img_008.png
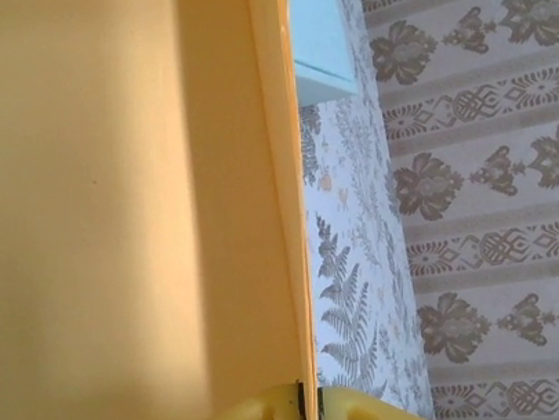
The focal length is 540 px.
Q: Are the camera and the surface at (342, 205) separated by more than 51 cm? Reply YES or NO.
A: NO
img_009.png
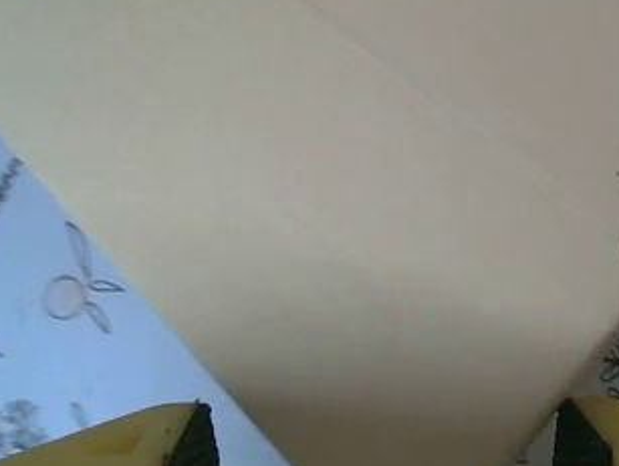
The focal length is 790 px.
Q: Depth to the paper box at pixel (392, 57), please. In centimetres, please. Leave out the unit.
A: 8.9
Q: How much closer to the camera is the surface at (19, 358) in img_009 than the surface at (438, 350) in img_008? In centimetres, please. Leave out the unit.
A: 37.6
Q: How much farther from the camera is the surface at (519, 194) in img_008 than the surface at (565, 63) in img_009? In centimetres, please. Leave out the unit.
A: 41.6
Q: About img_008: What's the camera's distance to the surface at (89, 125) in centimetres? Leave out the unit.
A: 11.0
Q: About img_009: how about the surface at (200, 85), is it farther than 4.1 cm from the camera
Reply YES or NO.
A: YES
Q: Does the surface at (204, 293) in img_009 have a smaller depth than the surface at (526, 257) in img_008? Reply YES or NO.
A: YES
